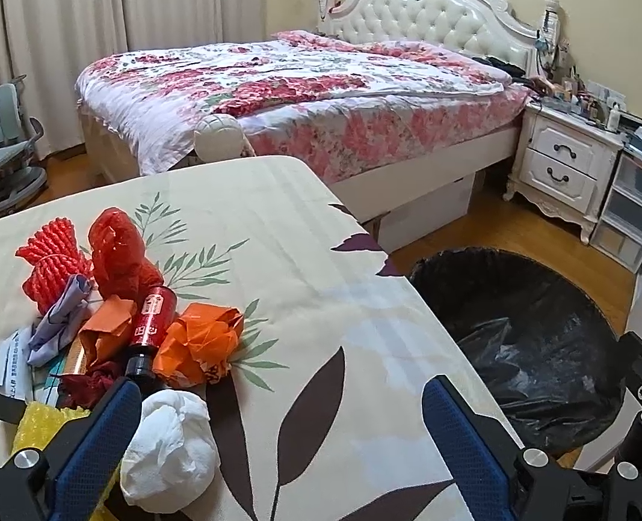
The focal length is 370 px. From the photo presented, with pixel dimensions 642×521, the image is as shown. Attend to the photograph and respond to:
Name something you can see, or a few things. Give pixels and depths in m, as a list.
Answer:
- red bottle [152,322]: 0.203 m
- white nightstand [565,163]: 1.498 m
- floral cover [293,97]: 0.788 m
- leaf-print tablecloth [341,314]: 0.251 m
- white paper ball [171,451]: 0.121 m
- bin [522,325]: 0.425 m

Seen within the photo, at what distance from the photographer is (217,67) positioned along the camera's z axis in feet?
3.961

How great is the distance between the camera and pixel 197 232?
323 millimetres

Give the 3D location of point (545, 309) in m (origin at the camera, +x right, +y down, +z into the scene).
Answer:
(0.290, 0.058, 0.412)

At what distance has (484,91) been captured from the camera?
1.286 m

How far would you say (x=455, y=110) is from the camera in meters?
1.154

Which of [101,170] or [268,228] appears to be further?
[101,170]

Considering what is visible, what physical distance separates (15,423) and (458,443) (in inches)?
8.81

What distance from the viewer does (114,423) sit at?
0.086 metres

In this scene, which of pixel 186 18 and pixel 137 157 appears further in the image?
pixel 186 18

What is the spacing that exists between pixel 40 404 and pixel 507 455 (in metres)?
0.175

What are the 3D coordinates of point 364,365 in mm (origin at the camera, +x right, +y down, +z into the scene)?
(27, 63, 219)

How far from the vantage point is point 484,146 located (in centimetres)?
144.4

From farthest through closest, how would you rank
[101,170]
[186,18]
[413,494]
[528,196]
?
[186,18] > [101,170] > [528,196] > [413,494]

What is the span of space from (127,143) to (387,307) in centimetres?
81.6

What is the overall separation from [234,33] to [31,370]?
337.7 cm

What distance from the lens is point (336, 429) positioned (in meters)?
0.181

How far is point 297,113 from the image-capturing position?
765 mm
